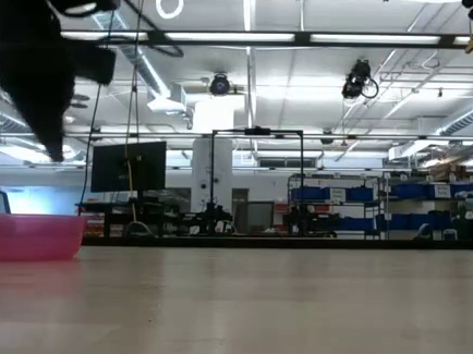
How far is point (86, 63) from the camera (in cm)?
39.3
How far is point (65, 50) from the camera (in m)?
0.32
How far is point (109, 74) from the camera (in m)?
0.41
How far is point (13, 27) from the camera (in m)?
0.36
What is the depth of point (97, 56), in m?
0.40
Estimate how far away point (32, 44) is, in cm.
30.9
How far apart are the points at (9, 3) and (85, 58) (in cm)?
8.0
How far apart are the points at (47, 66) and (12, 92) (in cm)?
6.1
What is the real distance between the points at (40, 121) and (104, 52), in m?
0.10
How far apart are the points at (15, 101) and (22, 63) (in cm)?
6.6
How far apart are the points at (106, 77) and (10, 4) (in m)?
0.11
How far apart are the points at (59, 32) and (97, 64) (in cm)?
4.6
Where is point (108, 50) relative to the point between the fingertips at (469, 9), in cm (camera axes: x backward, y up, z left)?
-0.1, -4.7, 40.9
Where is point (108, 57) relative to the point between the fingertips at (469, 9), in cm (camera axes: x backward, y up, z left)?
-0.1, -5.4, 40.9
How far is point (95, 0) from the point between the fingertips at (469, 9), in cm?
41.3
